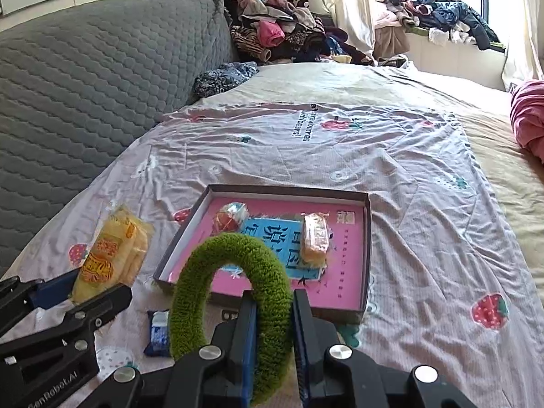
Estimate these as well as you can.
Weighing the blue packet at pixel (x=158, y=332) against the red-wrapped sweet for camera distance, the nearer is the blue packet.
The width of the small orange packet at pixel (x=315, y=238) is 4.1 cm.
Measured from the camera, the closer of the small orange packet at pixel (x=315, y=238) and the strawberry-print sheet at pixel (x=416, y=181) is the small orange packet.
